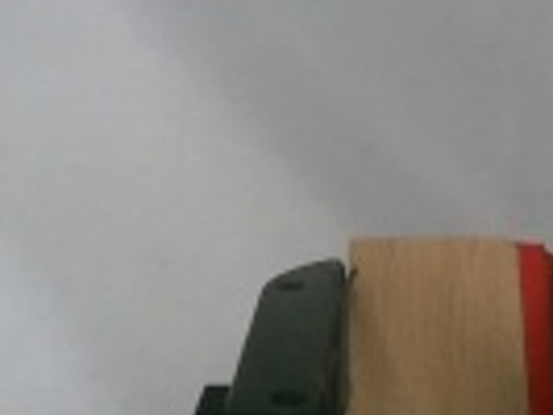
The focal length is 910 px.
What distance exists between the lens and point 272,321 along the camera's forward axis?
84 mm

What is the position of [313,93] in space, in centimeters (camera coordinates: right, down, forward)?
(0.8, -2.2, 18.4)

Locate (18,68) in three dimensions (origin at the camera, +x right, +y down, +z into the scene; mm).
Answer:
(-51, -27, 193)

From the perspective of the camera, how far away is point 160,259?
0.530 feet

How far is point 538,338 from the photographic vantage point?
0.276 feet

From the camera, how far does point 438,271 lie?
89mm

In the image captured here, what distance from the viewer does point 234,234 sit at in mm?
164

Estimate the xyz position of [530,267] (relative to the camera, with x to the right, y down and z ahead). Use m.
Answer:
(0.025, 0.006, 0.088)

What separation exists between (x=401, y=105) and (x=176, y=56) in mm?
47

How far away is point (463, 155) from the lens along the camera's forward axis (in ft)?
0.565

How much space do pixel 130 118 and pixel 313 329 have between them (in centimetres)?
11.0

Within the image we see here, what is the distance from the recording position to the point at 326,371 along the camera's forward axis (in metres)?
0.074

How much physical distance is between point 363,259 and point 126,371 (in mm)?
69

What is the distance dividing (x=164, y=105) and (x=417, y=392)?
0.114 meters

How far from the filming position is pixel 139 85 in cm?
18.8

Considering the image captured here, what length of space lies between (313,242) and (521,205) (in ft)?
0.128

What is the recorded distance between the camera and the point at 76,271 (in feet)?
0.529
